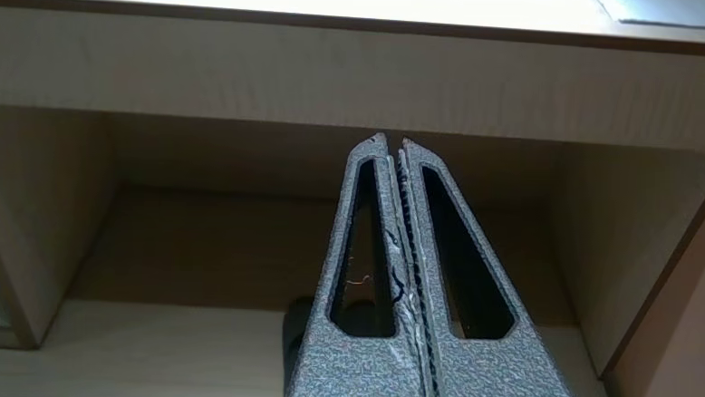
Tell me which of point x=273, y=215 and point x=628, y=10 is more distant from the lens.
Answer:
Point x=273, y=215.
I'm checking: point x=253, y=344 further than 0.6 meters from the camera? Answer yes or no.
Answer:
Yes.
Tell which is farther away: point x=176, y=132 or point x=196, y=48.
Answer:
Point x=176, y=132.
Depth reading at point x=275, y=334?
Answer:
1.26 meters.
